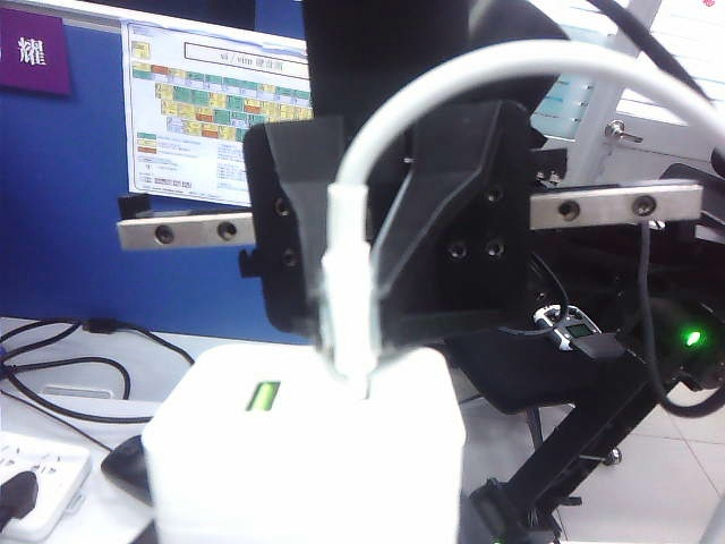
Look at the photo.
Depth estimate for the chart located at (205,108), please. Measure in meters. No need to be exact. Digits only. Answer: 0.62
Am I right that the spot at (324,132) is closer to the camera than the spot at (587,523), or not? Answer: Yes
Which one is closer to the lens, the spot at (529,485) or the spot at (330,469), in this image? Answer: spot at (330,469)
